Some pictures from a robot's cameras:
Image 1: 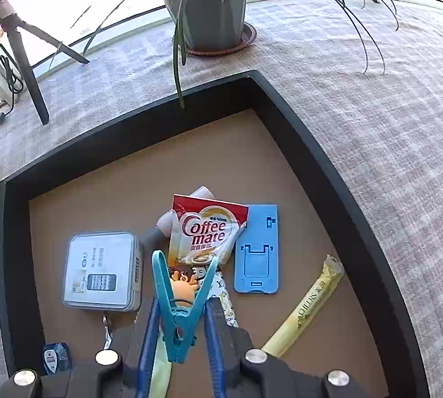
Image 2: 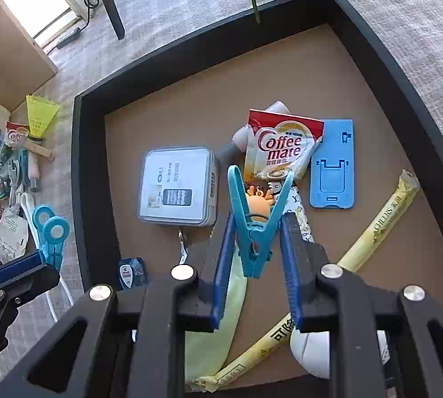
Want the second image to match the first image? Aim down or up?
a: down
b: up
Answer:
b
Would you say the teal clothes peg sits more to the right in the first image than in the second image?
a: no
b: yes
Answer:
a
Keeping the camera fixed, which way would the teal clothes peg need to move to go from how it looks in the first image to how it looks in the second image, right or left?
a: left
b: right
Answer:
b
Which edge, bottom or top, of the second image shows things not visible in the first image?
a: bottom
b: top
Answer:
a
